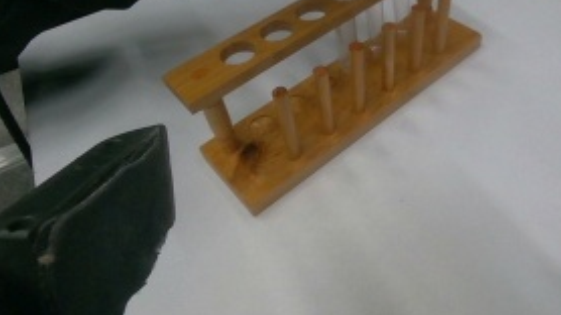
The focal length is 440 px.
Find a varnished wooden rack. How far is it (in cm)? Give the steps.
Position in the image: (265, 152)
Endpoints: (202, 148), (448, 13)
Span in pixels = √((448 − 202)² + (148 − 13)²) = 281 px
Real span ≈ 20.7 cm
Depth = focal length × real span / span in pixels = 440 × 20.7 / 281 = 32.4 cm
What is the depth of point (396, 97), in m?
0.330
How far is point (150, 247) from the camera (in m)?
0.079
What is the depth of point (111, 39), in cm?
44.3
